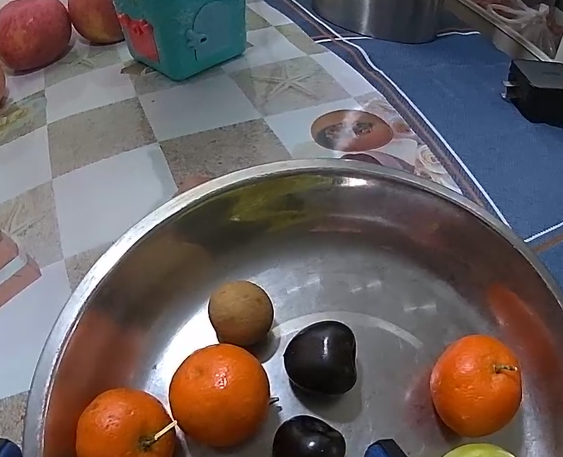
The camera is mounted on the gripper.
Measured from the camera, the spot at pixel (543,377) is 6.1 in away.
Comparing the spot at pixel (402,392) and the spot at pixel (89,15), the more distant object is the spot at pixel (89,15).
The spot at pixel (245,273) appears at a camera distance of 7.2 in.
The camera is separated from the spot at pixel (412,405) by 6.2 in.
